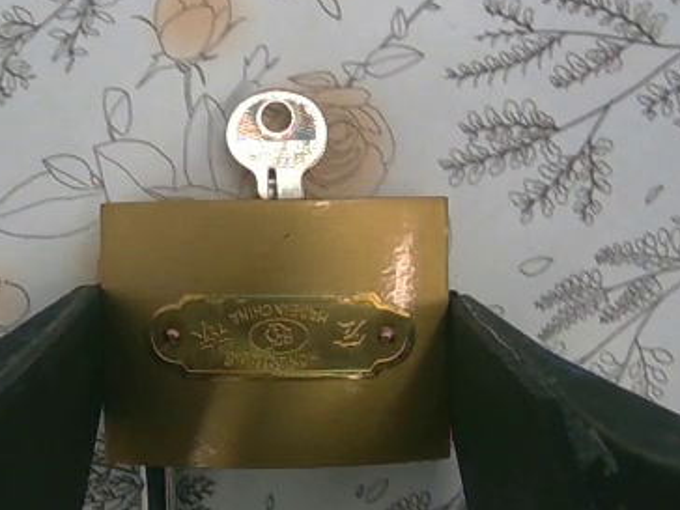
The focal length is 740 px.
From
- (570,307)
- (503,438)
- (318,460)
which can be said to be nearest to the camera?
(503,438)

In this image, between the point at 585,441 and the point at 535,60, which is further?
the point at 535,60

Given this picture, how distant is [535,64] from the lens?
155mm

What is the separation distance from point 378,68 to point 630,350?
0.261 feet

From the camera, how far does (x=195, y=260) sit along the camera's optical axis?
0.444ft

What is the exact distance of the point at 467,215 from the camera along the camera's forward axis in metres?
0.155

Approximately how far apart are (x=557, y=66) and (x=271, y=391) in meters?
0.089

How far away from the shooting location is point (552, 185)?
15.7cm

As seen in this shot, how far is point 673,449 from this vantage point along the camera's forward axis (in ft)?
0.253

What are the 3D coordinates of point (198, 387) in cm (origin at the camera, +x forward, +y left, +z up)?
(13.5, 2.6, -2.4)

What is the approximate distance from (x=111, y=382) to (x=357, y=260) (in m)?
0.051

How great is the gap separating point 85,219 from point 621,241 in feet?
0.369

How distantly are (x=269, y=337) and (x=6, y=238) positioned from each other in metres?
0.061

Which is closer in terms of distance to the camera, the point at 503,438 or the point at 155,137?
the point at 503,438

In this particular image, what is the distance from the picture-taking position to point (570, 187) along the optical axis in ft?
0.515

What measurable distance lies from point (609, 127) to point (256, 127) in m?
0.074

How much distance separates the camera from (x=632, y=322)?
0.522 feet

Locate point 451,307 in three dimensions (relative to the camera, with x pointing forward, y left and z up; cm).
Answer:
(13.8, -2.0, -1.0)

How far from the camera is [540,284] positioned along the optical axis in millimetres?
157

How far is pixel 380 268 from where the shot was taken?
138 millimetres

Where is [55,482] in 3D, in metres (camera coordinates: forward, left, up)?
(0.105, 0.041, -0.033)

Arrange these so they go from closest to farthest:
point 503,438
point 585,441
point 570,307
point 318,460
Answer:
1. point 585,441
2. point 503,438
3. point 318,460
4. point 570,307

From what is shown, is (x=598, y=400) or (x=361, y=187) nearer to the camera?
(x=598, y=400)
